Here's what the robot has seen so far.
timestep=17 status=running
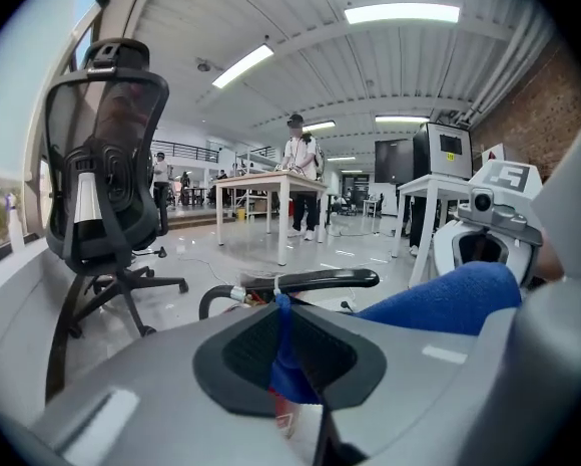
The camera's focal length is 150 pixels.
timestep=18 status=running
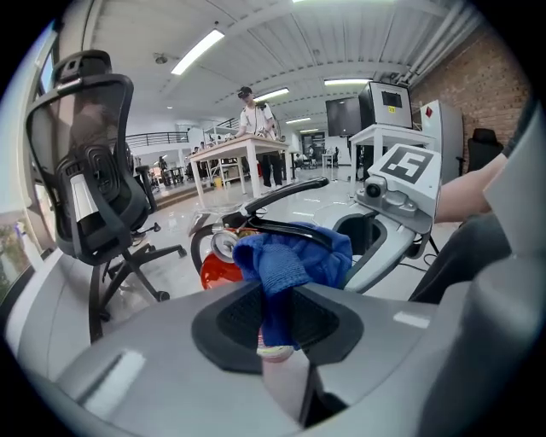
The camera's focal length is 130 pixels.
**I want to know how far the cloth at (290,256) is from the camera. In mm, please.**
103 mm

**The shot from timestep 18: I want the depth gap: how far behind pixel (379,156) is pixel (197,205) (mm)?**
1325 mm

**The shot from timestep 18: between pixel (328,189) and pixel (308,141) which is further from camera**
Pixel (308,141)

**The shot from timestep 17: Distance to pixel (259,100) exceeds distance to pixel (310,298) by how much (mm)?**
1877 mm

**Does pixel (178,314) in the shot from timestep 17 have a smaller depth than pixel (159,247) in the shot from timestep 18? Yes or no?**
Yes

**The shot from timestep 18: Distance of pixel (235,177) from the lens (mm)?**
3910 mm

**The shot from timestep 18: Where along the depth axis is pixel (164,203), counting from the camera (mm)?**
2299 mm

